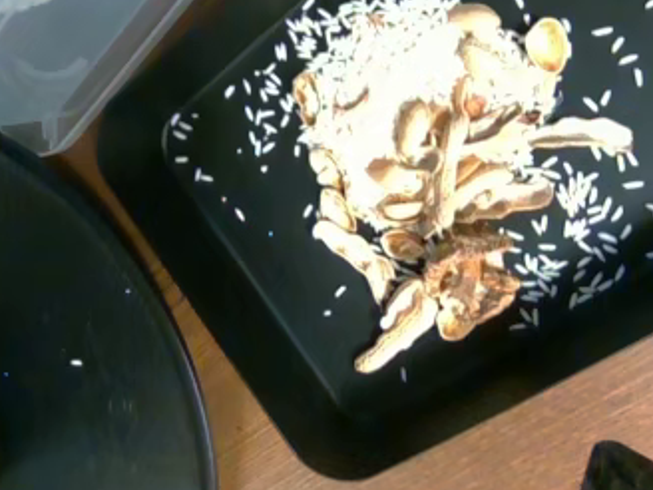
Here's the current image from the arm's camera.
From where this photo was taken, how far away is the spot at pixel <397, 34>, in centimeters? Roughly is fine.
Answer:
26 centimeters
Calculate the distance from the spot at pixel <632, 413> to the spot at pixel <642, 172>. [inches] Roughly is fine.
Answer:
4 inches
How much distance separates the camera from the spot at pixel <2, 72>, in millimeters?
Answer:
281 millimeters
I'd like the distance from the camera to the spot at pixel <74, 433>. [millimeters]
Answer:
350 millimeters
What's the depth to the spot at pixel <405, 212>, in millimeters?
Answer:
268 millimeters
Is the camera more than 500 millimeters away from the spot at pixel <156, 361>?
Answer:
Nope
